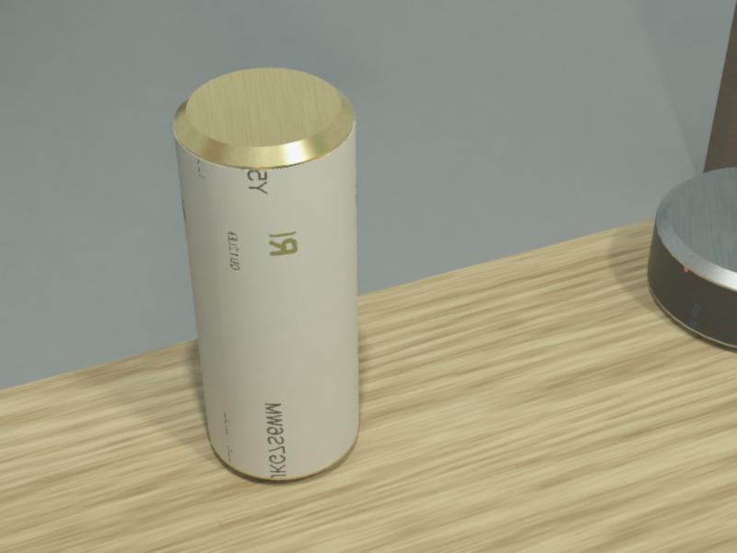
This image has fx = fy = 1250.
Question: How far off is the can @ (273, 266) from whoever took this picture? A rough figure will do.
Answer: 366 mm

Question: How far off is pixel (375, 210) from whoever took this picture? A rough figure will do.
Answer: 1732 mm

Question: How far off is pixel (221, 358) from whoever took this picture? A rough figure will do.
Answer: 395 mm

